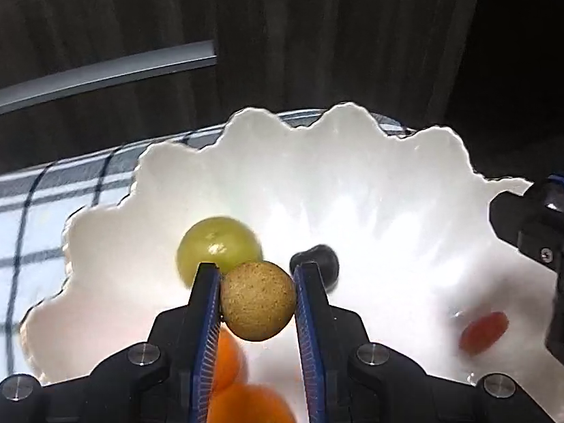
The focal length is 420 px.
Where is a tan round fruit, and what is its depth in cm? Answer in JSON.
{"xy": [256, 299], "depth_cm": 10.8}
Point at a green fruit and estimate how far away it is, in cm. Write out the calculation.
Pixel: (217, 247)
Opposite edges: (175, 260), (253, 232)
Apparent size = √((253 - 175)² + (260 - 232)²) = 83 px
Physical size ≈ 4.4 cm
Depth = focal length × physical size / apparent size = 420 × 4.4 / 83 = 22.3 cm
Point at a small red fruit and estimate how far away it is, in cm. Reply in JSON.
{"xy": [483, 330], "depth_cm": 19.8}
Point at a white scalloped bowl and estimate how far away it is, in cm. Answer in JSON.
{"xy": [398, 183], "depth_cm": 25.3}
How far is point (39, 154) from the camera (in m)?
0.584
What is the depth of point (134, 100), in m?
0.569
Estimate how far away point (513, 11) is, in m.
0.475
